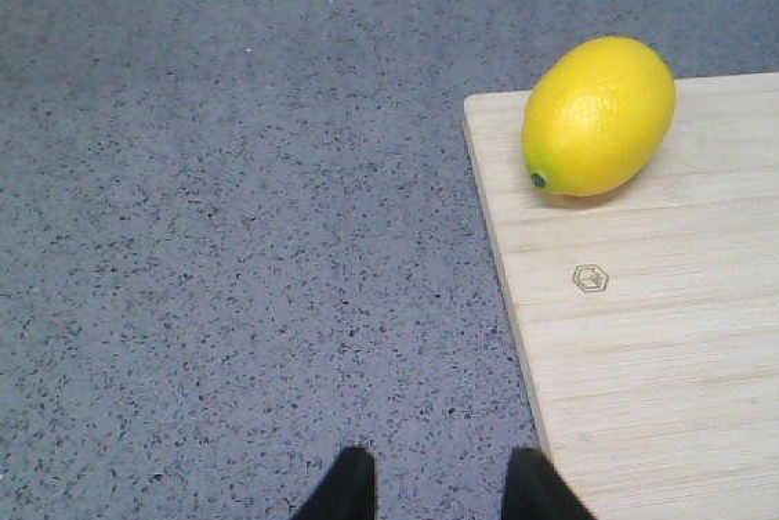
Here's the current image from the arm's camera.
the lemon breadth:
8.3 centimeters
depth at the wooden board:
30.1 centimeters
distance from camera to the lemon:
31.3 centimeters
